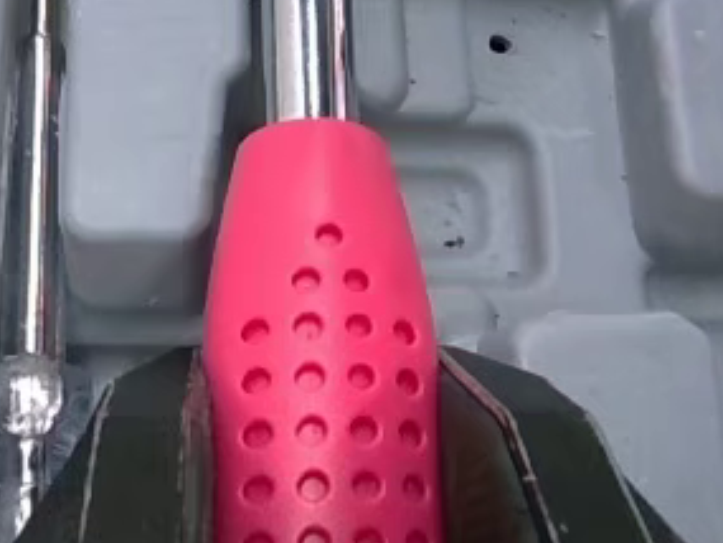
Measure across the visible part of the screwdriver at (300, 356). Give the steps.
Actual size ~ 2.2 cm
Edge pixels: (204, 360), (435, 352)
Size in pixels = sqrt((435 - 204)**2 + (360 - 352)**2) = 231 px
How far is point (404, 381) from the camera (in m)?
0.091
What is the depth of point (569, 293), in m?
0.116
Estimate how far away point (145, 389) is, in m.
0.086
